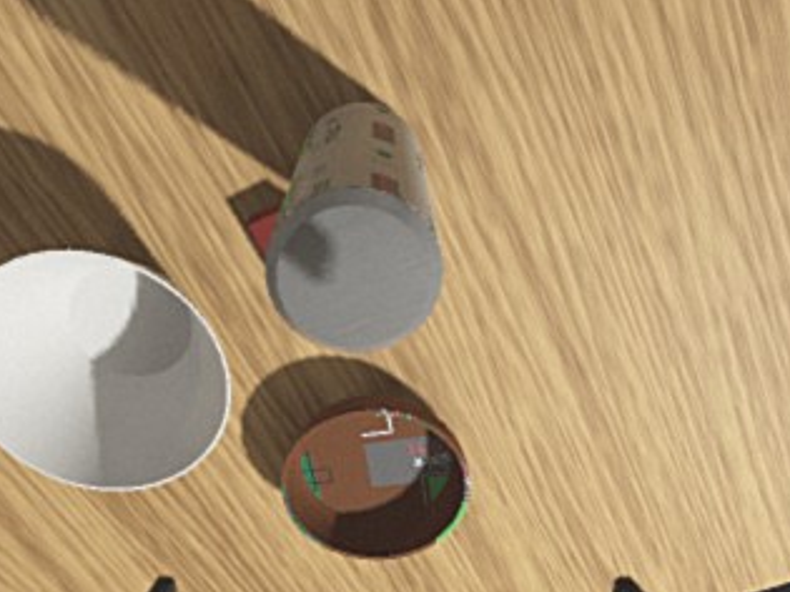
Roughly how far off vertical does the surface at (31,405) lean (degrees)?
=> About 26 deg
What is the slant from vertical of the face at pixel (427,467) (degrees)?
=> About 90 deg
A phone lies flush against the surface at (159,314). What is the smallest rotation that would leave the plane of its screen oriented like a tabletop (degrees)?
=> About 0 deg
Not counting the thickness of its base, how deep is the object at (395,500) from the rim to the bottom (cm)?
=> About 2.4 cm
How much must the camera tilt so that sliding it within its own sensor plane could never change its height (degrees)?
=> About 24 deg
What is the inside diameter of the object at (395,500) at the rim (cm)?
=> About 9.3 cm
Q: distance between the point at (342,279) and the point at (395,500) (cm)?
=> About 23.1 cm
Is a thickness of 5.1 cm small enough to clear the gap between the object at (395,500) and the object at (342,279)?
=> Yes
